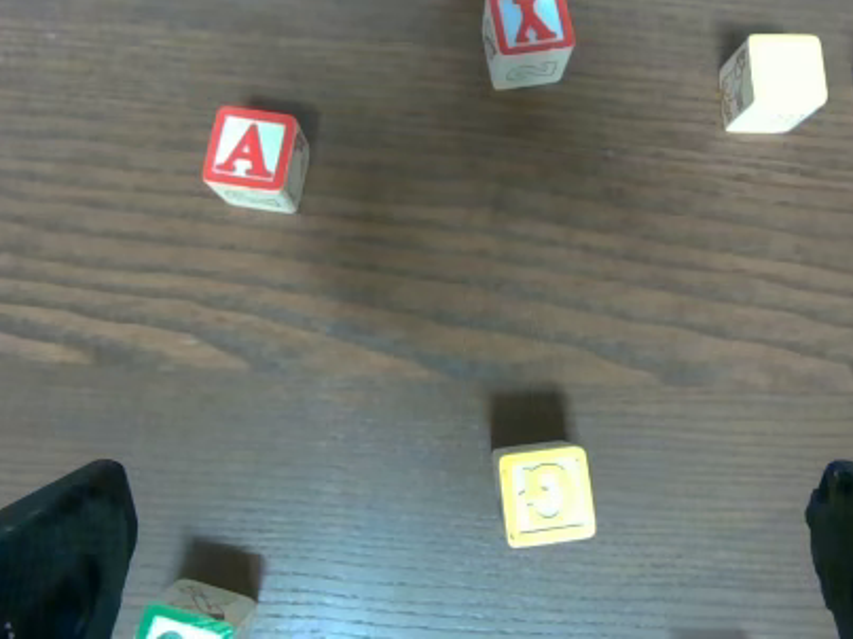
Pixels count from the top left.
Q1. What is the distance between the camera and the yellow-faced cube located at [538, 470], in cm?
A1. ~23.3cm

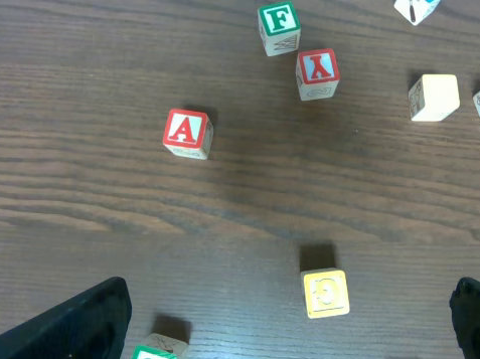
Q2. What is the distance between the camera and the yellow cube located at [324, 281], in cm?
A2. ~23.3cm

